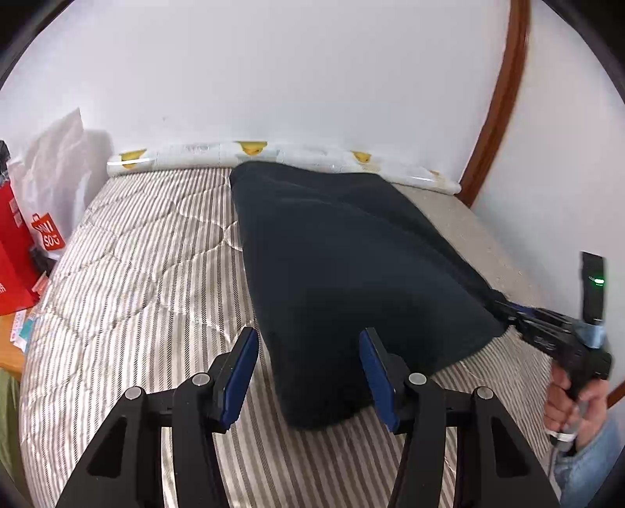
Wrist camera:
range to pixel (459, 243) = 402 mm
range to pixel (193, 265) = 234 mm
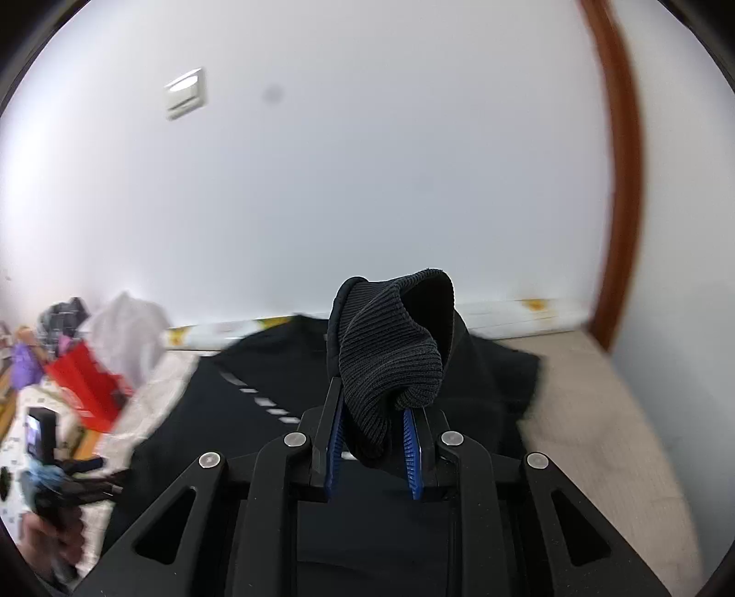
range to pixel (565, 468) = 240 mm
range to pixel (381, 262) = 473 mm
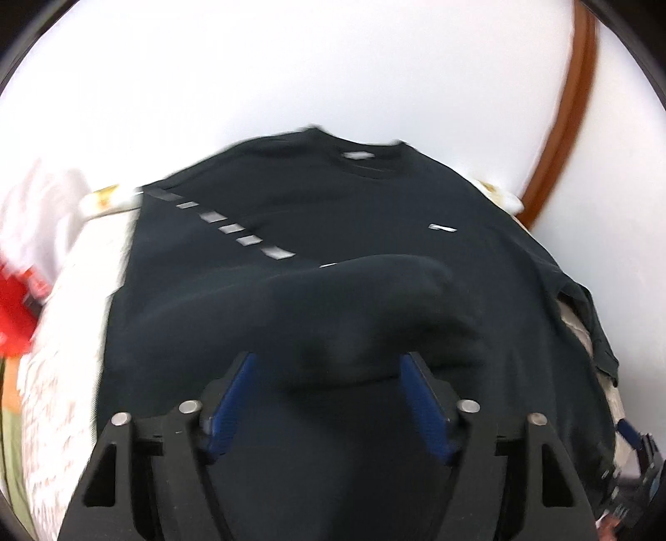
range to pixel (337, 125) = 347 mm
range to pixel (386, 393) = 167 mm
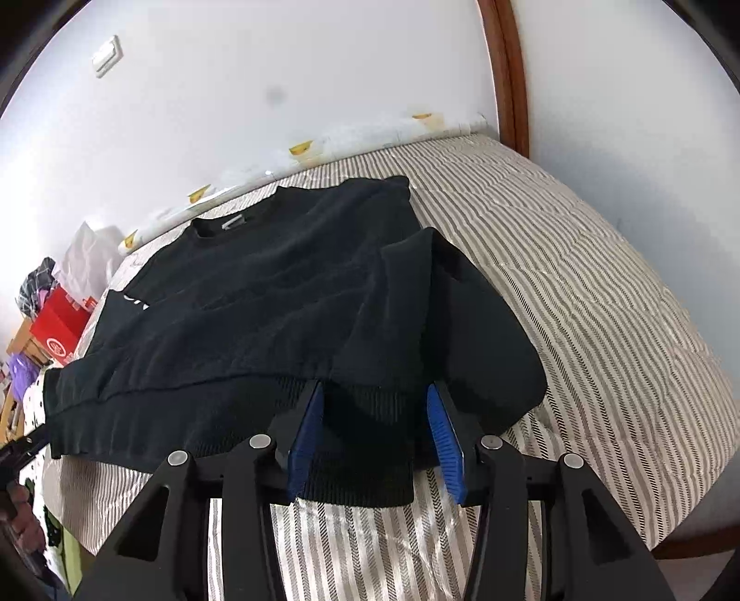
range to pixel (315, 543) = 116 mm
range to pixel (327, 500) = 110 mm
